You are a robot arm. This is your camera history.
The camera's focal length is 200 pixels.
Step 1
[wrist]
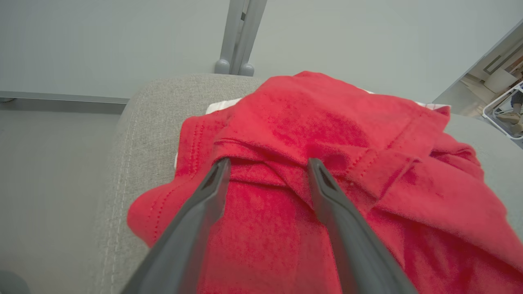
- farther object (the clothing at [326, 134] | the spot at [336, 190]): The clothing at [326, 134].
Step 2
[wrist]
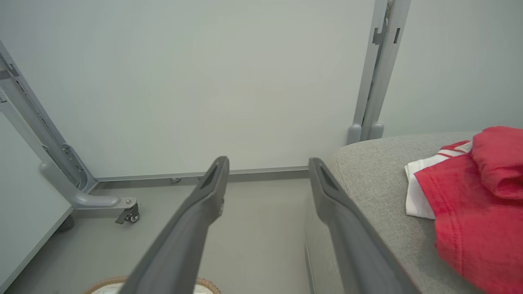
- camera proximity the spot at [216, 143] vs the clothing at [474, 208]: The clothing at [474, 208].
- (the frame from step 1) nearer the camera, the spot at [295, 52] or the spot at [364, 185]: The spot at [364, 185].
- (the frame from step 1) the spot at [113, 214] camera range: 15.3 cm.
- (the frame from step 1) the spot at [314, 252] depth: 9.8 cm.
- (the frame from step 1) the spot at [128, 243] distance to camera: 13.6 cm.
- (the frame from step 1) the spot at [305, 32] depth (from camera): 52.2 cm.
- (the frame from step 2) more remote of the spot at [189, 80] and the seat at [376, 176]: The spot at [189, 80].
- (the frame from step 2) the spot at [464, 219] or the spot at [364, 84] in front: The spot at [464, 219].
